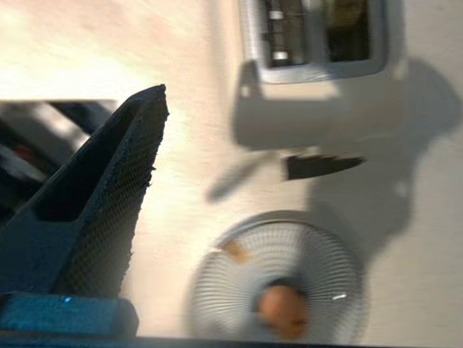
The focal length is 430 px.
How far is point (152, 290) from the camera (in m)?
0.400
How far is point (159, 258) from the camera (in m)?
0.399
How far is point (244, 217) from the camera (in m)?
0.406
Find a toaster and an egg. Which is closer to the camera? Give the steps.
Toaster: pixel (320, 107), depth ≈ 26.5 cm
Egg: pixel (280, 309), depth ≈ 39.4 cm
Compare the depths: 26.5 < 39.4
Closer to the camera: toaster
